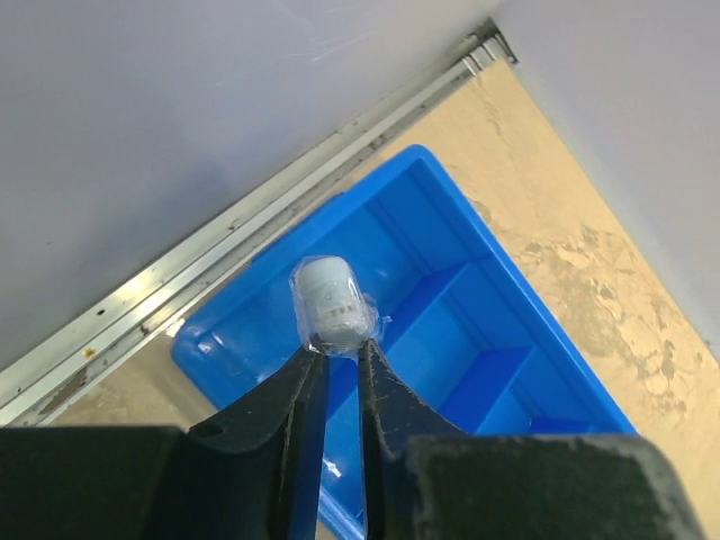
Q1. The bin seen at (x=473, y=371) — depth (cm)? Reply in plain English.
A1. The distance from the camera to the bin seen at (x=473, y=371) is 35.4 centimeters.

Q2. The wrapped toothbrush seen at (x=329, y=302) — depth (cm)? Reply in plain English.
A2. The distance from the camera to the wrapped toothbrush seen at (x=329, y=302) is 13.8 centimeters.

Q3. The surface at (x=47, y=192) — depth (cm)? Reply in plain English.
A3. The distance from the camera to the surface at (x=47, y=192) is 14.6 centimeters.

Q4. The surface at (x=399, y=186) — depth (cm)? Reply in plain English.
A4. The distance from the camera to the surface at (x=399, y=186) is 31.1 centimeters.

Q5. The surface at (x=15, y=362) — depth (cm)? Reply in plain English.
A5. The distance from the camera to the surface at (x=15, y=362) is 25.8 centimeters.

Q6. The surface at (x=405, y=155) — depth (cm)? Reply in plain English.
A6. The distance from the camera to the surface at (x=405, y=155) is 28.0 centimeters.

